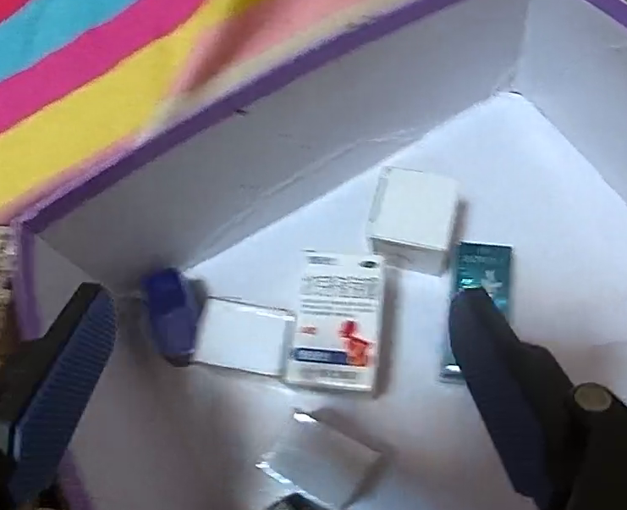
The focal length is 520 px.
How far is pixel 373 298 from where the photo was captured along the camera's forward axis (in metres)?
0.243

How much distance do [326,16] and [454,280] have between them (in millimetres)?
141

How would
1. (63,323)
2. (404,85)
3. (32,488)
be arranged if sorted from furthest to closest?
(404,85) → (63,323) → (32,488)

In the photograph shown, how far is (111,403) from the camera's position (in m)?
0.215

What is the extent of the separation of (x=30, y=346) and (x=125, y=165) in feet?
0.448

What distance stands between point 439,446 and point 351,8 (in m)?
0.218

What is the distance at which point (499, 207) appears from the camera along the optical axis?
0.960 ft

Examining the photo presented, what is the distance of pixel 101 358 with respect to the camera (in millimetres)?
106

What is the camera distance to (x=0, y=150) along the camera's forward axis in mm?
225

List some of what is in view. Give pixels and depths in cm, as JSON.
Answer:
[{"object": "white medicine carton", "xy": [338, 331], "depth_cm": 24.0}]

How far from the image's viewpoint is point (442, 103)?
297mm

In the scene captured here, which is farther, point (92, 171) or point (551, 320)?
point (551, 320)

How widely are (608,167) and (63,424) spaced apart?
1.006 ft

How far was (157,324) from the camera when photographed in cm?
26.4

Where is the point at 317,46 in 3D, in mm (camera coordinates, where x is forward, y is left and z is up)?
(216, -2, 92)

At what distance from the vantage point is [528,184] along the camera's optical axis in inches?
11.59

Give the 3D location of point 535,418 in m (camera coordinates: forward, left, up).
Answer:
(0.077, -0.036, -0.028)

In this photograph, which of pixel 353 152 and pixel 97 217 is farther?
pixel 353 152
